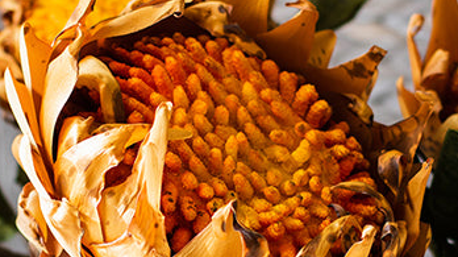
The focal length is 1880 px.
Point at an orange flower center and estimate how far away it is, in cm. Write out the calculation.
Position in the image: (241, 142)
Edges: (107, 45), (378, 219)
Apparent size = sqrt((378 - 107)**2 + (219 - 45)**2) = 322 px
Actual size ~ 12.1 cm
Depth = focal length * actual size / apparent size = 1880 * 12.1 / 322 = 70.6 cm
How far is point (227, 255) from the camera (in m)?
0.671
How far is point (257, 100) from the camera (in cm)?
71.5
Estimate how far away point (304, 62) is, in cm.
74.3
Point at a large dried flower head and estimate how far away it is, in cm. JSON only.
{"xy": [212, 178], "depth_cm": 69.2}
